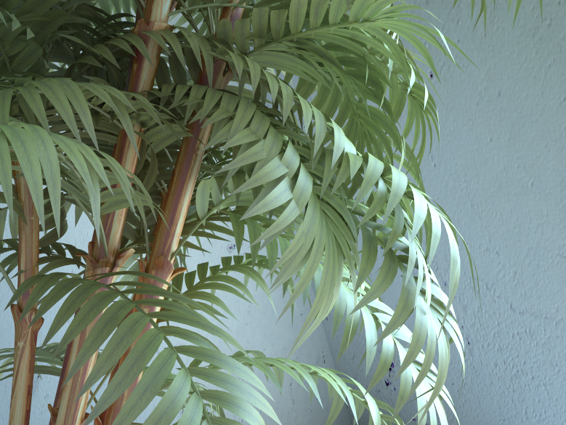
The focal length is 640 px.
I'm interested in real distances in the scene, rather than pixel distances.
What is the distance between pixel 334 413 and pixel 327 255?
437 mm

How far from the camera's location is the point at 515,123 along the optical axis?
5.00 ft

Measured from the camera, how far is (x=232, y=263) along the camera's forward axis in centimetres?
219

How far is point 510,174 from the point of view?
1.60 meters

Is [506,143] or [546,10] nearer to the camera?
[546,10]

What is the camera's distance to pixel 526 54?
143 centimetres

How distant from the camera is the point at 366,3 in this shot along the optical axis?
61cm

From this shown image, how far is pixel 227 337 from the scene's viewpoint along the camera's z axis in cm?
59

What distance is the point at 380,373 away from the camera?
61cm

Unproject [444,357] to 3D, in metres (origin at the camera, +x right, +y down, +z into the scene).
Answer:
(0.14, 0.12, 0.54)

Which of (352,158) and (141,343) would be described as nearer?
(141,343)

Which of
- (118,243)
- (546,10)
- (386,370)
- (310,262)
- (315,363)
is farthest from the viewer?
(315,363)

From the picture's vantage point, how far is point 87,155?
1.46 feet

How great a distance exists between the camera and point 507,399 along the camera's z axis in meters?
1.97

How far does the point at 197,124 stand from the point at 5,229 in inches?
45.5

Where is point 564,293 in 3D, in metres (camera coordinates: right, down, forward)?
(0.72, 0.21, 1.64)

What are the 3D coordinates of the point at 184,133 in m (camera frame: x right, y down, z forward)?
(-0.10, -0.08, 0.67)

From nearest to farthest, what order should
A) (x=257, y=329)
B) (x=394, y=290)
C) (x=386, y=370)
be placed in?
(x=386, y=370) < (x=394, y=290) < (x=257, y=329)

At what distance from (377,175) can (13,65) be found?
0.36 m

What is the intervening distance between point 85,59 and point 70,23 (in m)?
0.18

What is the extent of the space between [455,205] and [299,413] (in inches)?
45.5

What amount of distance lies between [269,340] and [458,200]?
936mm

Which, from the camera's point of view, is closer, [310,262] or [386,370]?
[310,262]
